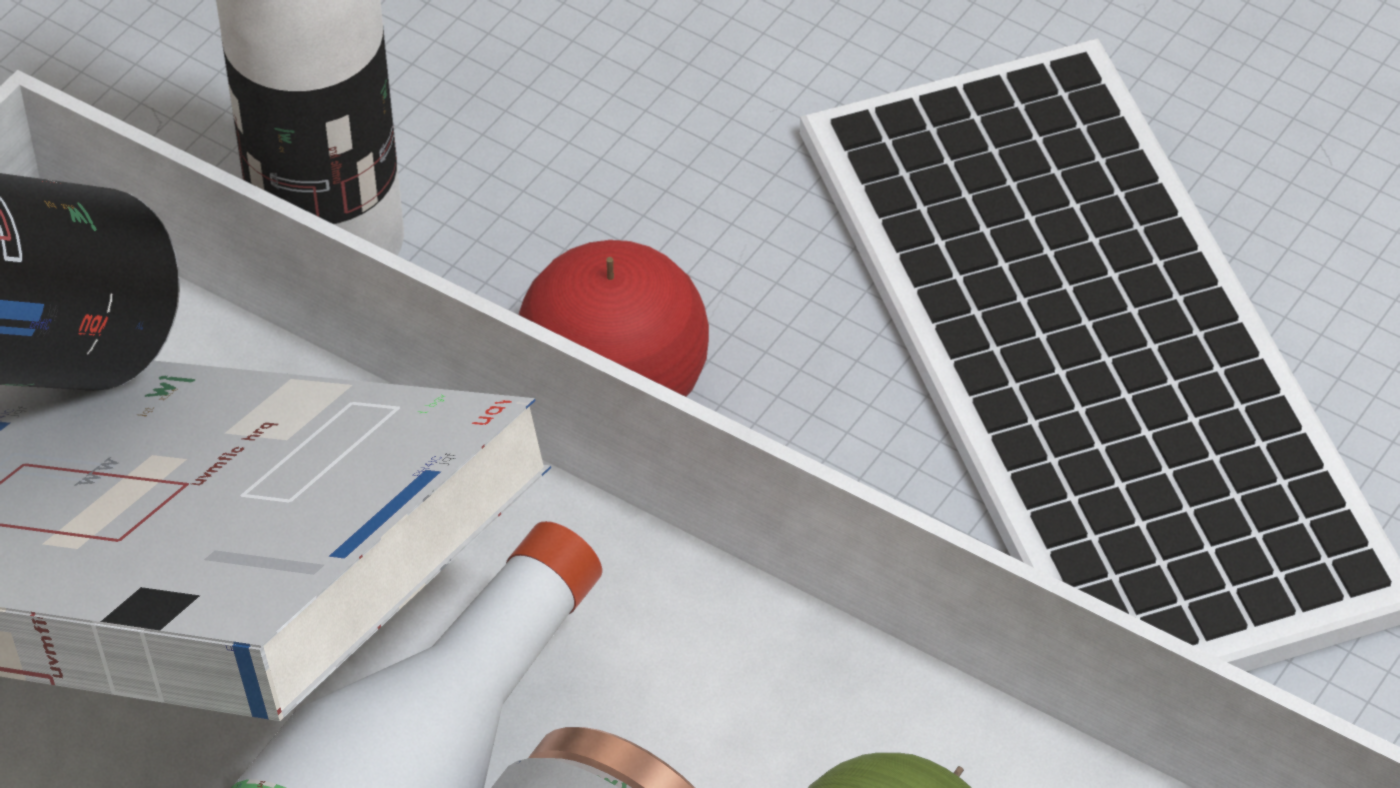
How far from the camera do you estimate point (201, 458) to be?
51.18 inches

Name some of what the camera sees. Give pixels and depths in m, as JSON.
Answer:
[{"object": "keyboard", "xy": [1104, 358], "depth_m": 1.428}]

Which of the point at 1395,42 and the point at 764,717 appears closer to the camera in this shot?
the point at 764,717

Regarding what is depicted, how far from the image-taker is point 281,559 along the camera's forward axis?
1.222m

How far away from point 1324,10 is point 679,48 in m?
0.269

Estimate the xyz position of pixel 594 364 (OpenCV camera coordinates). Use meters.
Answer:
(-0.038, -0.011, 1.349)

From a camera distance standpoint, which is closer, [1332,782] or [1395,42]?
[1332,782]

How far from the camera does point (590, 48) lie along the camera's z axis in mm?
1551

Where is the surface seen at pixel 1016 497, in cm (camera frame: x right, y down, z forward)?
(11.7, 3.8, 138.7)

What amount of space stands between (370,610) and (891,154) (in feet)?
1.191

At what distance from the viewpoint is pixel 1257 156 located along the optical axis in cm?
151.1

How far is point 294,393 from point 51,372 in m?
0.085

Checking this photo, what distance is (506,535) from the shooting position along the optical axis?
139.1 centimetres

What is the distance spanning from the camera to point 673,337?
4.540 feet

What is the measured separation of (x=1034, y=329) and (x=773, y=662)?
0.580 feet

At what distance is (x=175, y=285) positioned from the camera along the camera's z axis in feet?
4.421

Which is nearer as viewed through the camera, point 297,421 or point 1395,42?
point 297,421

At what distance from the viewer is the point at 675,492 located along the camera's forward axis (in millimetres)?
1376
